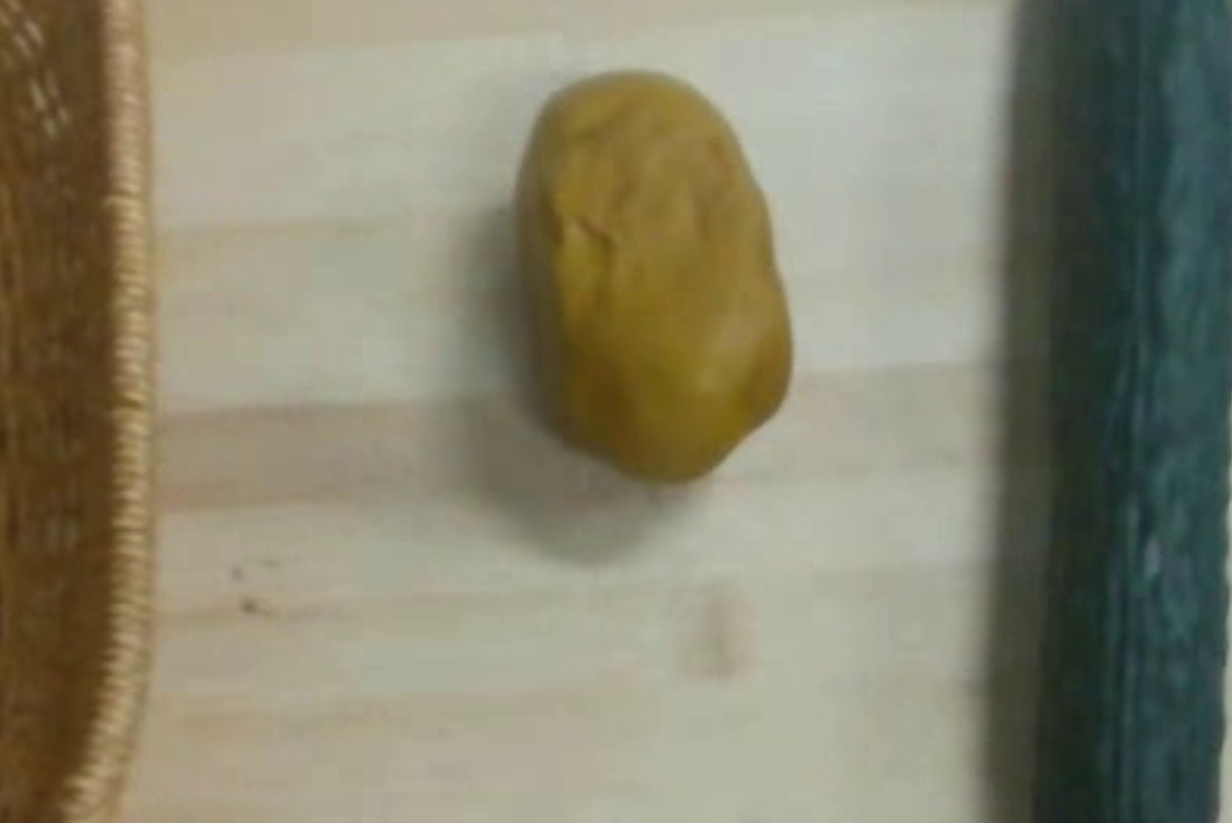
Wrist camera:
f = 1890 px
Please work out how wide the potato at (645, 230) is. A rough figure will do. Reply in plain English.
The potato at (645, 230) has a width of 5 cm.
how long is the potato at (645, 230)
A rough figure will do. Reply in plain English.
The longest visible dimension of the potato at (645, 230) is 9 cm.
